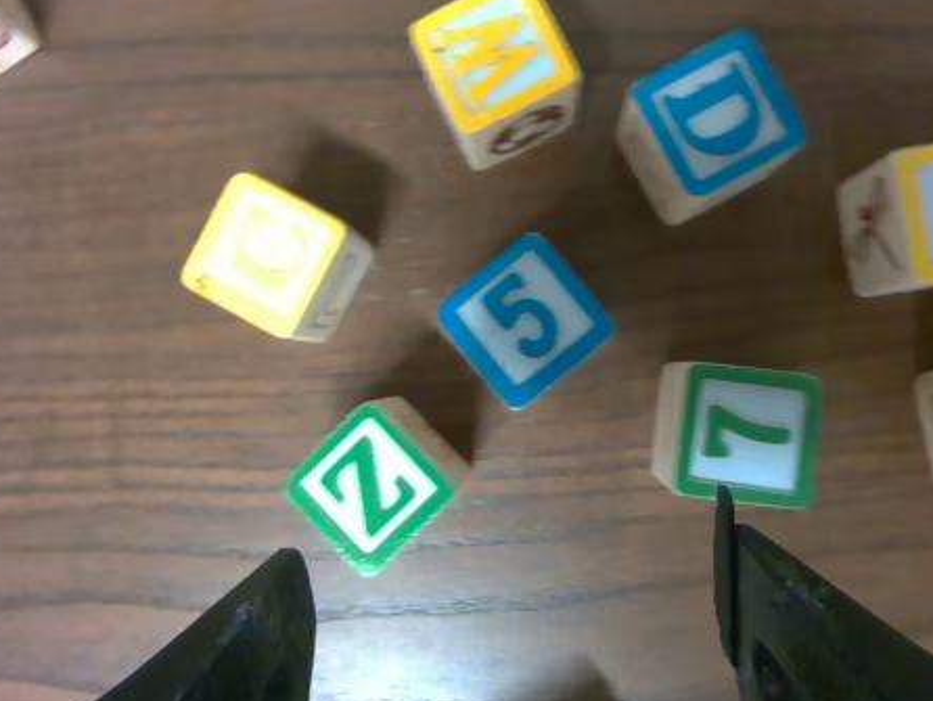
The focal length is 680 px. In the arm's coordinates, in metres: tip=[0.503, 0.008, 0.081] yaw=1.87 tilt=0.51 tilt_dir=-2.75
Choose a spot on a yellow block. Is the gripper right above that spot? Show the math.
Yellow block: pixel (492, 49)
Spot straight below the gripper: (515, 508)
Gap right in the picture: about -0.004 m
Gap up in the picture: about 0.108 m
Picture right, in the arm's axes = (cos(yaw), sin(yaw)) = (cos(1.87), sin(1.87)) = (-0.295, 0.956)
Picture up, in the arm's axes = (-sin(yaw), cos(yaw)) = (-0.956, -0.295)
Move = gap right * picture right + gap up * picture up = -0.004 * (-0.295, 0.956) + 0.108 * (-0.956, -0.295) = (-0.102, -0.036) m
Goal = tip + move = (0.503, 0.008) + (-0.102, -0.036) = (0.401, -0.028) m
Distance to move = sqrt((-0.102)^2 + (-0.036)^2) = 0.108 m
Lined up (within 0.02 m)? 0.108 >= 0.02, so no
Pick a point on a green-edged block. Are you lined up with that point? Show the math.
Green-edged block: pixel (375, 482)
Spot straight below the gripper: (515, 508)
Gap right in the picture: about -0.030 m
Gap up in the picture: about 0.010 m
Picture right, in the arm's axes = (cos(yaw), sin(yaw)) = (cos(1.87), sin(1.87)) = (-0.295, 0.956)
Picture up, in the arm's axes = (-sin(yaw), cos(yaw)) = (-0.956, -0.295)
Move = gap right * picture right + gap up * picture up = -0.030 * (-0.295, 0.956) + 0.010 * (-0.956, -0.295) = (-0.001, -0.032) m
Goal = tip + move = (0.503, 0.008) + (-0.001, -0.032) = (0.502, -0.024) m
Distance to move = sqrt((-0.001)^2 + (-0.032)^2) = 0.032 m
Lined up (within 0.02 m)? 0.032 >= 0.02, so no
